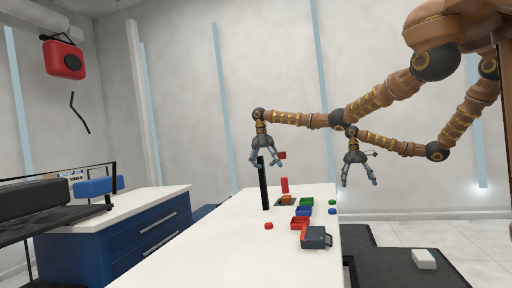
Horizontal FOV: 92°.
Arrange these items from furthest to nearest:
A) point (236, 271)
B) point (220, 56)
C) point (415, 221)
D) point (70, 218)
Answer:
1. point (220, 56)
2. point (415, 221)
3. point (70, 218)
4. point (236, 271)

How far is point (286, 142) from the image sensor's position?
3437 millimetres

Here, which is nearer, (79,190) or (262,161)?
(262,161)

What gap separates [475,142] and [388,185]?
1016 mm

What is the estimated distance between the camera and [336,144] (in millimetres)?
3246

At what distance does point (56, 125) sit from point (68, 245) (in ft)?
8.907

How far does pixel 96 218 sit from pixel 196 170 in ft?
7.400

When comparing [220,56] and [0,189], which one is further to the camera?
[220,56]

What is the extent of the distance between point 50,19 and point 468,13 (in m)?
4.442

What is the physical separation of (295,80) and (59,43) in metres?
3.056

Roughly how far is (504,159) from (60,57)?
5.387m

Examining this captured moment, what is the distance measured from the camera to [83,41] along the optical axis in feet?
13.415

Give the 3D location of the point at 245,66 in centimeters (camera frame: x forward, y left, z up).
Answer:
(353.6, 15.1, 111.3)

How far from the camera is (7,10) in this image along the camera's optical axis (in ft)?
9.590

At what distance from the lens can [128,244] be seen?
172.3 cm

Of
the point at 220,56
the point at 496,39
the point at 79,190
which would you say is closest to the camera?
the point at 496,39

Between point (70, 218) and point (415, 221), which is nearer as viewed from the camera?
point (70, 218)

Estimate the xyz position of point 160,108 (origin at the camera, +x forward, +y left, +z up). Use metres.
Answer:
(3.997, 1.550, 0.576)

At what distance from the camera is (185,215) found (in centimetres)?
241.2

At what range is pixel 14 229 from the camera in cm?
141.0

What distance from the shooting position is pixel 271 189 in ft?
7.249

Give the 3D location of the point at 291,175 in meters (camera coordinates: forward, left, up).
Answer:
(3.447, -0.497, -0.441)

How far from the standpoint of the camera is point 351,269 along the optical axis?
79.61 inches
